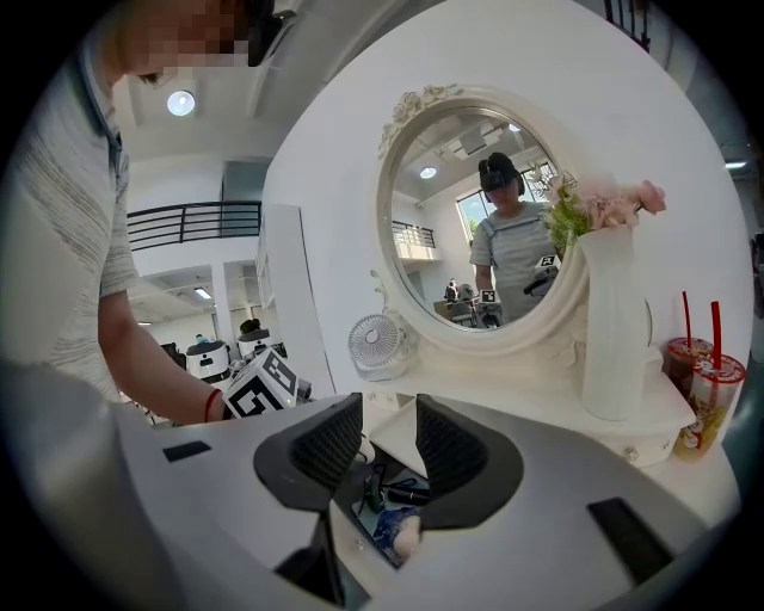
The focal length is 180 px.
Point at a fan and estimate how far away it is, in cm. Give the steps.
Pixel: (377, 344)
Edge pixels: (351, 356), (406, 338)
Size in pixels = sqrt((406 - 351)**2 + (356 - 338)**2) = 58 px
Physical size ~ 16.2 cm
Distance from the camera = focal length * physical size / size in pixels = 180 * 16.2 / 58 = 50.3 cm
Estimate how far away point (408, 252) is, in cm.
52.3
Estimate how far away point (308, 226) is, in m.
1.09
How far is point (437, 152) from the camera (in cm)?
38.5
